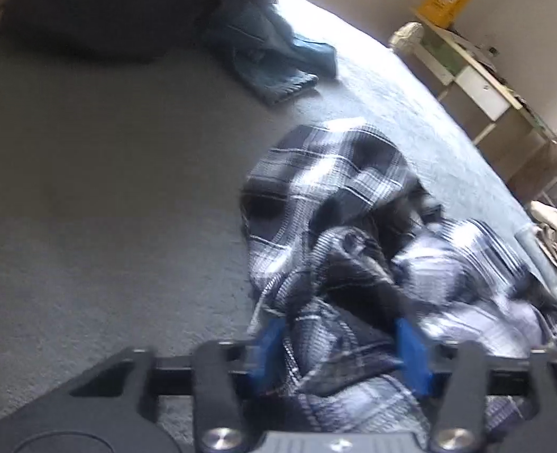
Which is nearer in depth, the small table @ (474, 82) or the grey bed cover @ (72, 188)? the grey bed cover
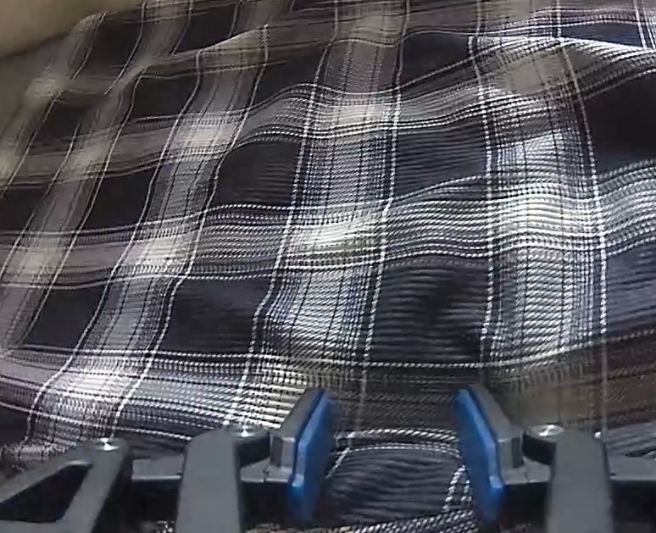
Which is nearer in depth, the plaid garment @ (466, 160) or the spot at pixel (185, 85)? the plaid garment @ (466, 160)
